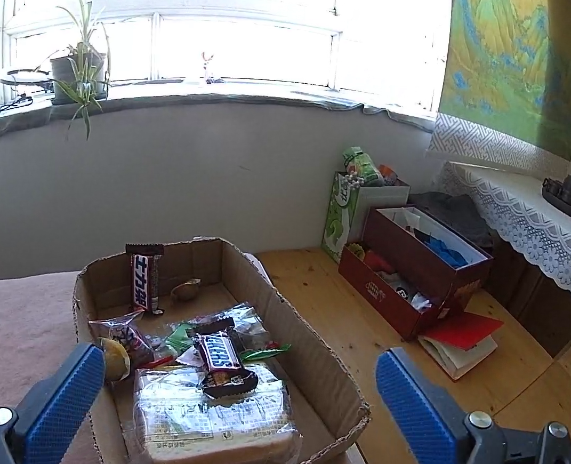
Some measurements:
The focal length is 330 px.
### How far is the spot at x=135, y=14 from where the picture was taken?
Looks like 41.9 in.

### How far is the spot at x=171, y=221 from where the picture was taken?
Looks like 31.0 in.

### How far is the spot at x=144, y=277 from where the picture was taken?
Looks like 12.0 in.

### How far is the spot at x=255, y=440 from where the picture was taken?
Looks like 7.1 in.

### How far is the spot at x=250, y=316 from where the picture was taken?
Looks like 11.5 in.

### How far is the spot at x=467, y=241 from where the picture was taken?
Looks like 29.9 in.

